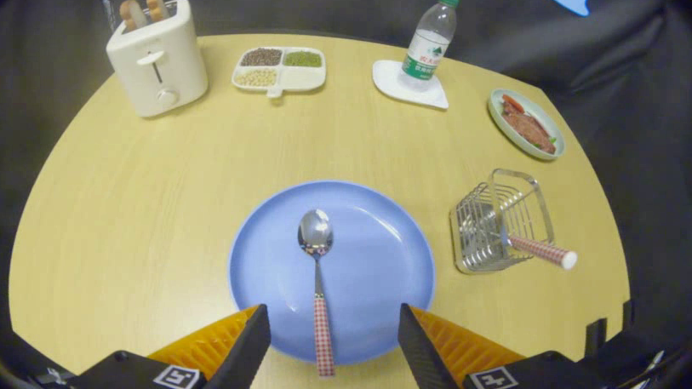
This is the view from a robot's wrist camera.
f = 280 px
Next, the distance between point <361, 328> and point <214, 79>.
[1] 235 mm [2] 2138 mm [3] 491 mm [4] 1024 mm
3

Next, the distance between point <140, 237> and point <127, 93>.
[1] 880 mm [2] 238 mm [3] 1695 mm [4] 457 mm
2

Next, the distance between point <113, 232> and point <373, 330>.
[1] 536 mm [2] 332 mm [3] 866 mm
2

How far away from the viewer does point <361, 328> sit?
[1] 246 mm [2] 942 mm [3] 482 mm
1

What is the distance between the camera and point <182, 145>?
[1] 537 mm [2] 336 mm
2

